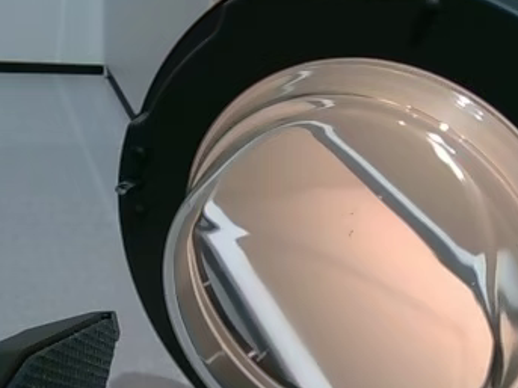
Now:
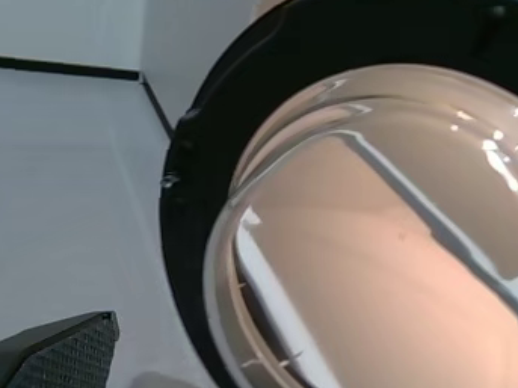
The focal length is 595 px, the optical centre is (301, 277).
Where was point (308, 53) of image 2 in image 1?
[251, 52]
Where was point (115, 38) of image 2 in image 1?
[74, 32]
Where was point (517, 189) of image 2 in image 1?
[464, 180]
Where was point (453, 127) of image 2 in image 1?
[399, 121]
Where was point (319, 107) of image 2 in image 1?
[265, 106]
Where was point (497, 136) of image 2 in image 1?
[443, 128]
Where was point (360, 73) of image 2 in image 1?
[302, 69]
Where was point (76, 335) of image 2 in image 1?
on the gripper
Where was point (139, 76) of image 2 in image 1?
[104, 70]
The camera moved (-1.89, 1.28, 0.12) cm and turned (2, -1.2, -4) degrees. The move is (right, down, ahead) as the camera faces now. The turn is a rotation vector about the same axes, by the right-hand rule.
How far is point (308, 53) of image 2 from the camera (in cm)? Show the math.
Same point in image 1: (251, 52)
Lens distortion: small
Without the rotation = (251, 52) rotated by (-2, 1.2, 4) degrees = (279, 73)
Parallax in x = 279 - 308 = -29 px
Pixels from centre = 279 - 301 = -22 px
Depth = (focal length * move right - pixels from centre * move ahead) / parallax = (595 * (-1.89) - (-22) * 0.12) / (-29) = (-1124.55 - (-2.64)) / (-29) = -1121.91 / (-29) = 38.7 cm
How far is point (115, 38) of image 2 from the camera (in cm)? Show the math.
Same point in image 1: (74, 32)
Lens distortion: small
Without the rotation = (74, 32) rotated by (-2, 1.2, 4) degrees = (108, 43)
Parallax in x = 108 - 115 = -7 px, too small to triangulate
Depth: about 150.5 cm
